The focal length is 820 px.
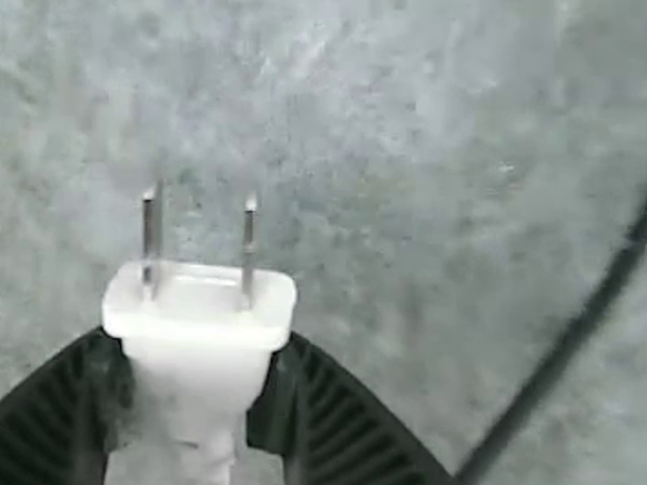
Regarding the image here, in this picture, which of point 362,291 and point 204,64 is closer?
point 204,64

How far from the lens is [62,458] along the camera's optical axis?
9.5cm

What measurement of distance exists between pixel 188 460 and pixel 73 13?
79mm

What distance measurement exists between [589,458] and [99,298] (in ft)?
0.419

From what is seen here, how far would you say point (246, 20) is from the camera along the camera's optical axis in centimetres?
14.9

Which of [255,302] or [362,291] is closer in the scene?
[255,302]

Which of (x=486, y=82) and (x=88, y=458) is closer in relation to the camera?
(x=88, y=458)

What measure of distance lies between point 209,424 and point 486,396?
93mm

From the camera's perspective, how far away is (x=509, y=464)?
204 millimetres

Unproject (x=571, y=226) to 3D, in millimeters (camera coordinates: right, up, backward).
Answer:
(54, 4, -185)

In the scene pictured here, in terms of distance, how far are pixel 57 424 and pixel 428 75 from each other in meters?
0.100

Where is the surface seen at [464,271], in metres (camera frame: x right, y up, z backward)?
(0.030, -0.006, -0.182)

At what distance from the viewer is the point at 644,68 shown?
176 millimetres

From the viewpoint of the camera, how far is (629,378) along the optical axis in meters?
0.205

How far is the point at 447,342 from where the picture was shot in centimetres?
18.7

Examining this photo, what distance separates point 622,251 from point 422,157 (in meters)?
0.054

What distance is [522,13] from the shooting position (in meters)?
0.164

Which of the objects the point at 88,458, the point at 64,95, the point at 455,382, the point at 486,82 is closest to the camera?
the point at 88,458

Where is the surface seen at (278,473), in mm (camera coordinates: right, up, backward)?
(-10, -52, -186)

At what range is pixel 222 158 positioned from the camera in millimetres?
158

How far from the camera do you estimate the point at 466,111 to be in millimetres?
168

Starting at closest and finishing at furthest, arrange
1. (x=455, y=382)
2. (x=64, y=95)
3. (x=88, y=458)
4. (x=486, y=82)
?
(x=88, y=458) → (x=64, y=95) → (x=486, y=82) → (x=455, y=382)
